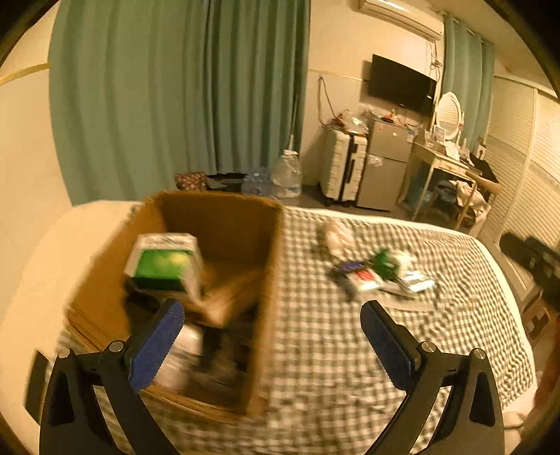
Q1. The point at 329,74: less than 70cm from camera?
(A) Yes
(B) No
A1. B

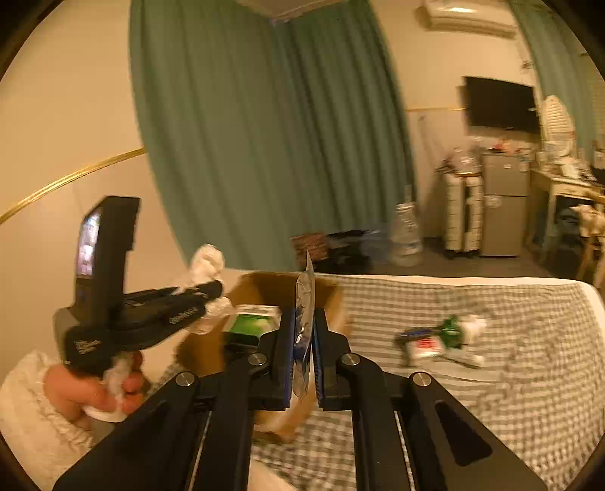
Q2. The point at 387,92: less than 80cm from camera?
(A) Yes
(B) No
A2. B

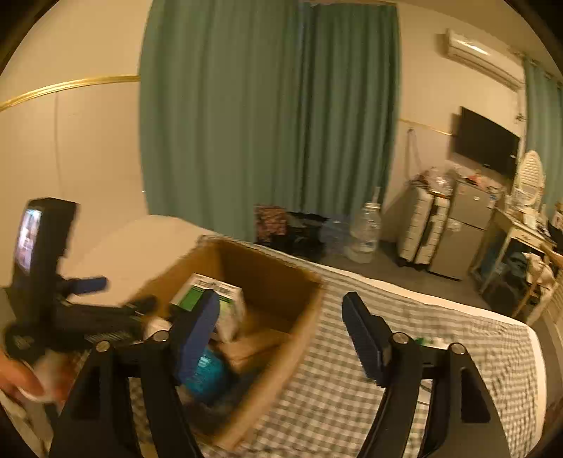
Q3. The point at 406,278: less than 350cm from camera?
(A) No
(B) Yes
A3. B

